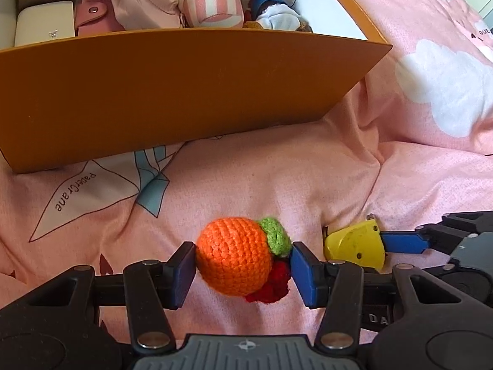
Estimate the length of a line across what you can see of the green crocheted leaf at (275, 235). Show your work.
Real span ≈ 2.2 cm
Opposite edges: (266, 217), (286, 257)
Apparent span = √((286 - 266)² + (257 - 217)²) = 45 px
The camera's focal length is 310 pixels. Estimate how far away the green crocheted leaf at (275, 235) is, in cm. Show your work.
Depth = focal length × real span / apparent span = 310 × 2.2 / 45 = 15.2 cm
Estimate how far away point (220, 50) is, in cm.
15.9
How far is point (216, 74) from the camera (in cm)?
18.0
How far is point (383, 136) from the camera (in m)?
0.33
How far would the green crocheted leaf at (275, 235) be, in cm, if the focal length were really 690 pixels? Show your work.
Depth = focal length × real span / apparent span = 690 × 2.2 / 45 = 33.7 cm
